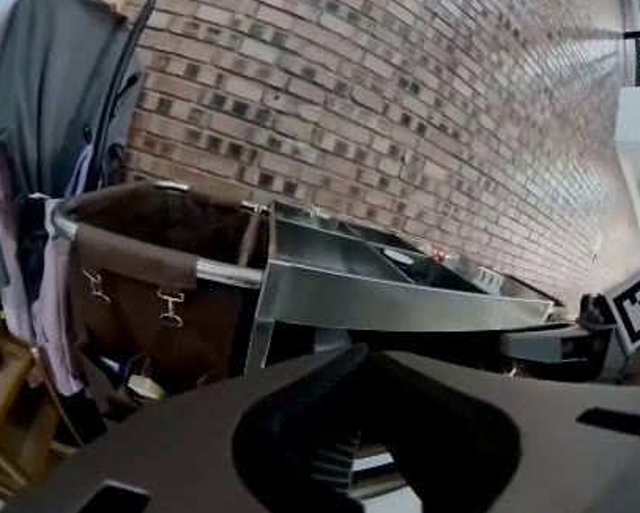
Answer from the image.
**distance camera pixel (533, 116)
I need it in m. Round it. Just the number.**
0.79

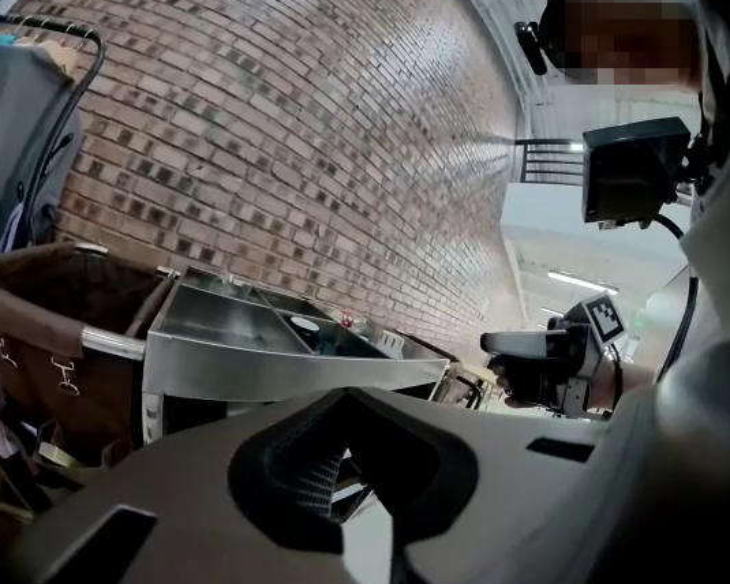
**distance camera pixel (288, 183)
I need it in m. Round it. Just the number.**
0.65

